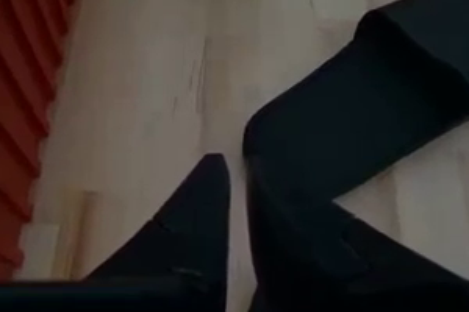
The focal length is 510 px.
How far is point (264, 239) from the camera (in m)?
0.089
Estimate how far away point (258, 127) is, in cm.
35.1
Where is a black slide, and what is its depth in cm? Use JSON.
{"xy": [435, 58], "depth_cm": 32.5}
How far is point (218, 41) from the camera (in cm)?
41.0
